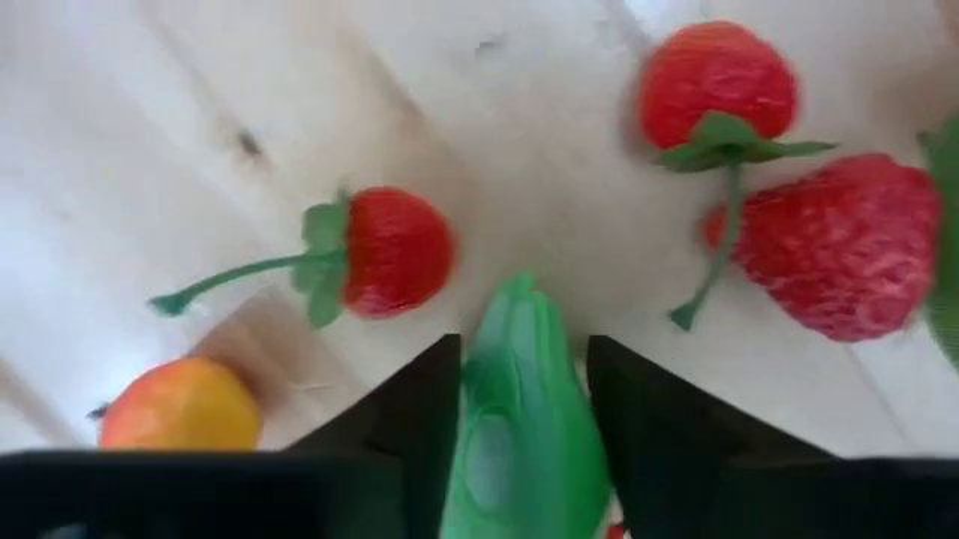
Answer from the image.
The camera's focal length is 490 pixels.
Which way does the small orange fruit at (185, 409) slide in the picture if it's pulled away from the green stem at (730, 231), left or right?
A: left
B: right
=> A: left
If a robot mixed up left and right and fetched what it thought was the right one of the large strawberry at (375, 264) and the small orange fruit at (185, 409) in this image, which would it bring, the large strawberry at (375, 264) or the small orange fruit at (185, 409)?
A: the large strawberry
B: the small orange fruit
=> B: the small orange fruit
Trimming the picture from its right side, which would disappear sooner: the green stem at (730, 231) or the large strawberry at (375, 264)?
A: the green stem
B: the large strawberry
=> A: the green stem
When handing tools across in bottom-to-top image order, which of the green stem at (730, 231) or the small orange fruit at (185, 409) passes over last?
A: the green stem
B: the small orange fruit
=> A: the green stem
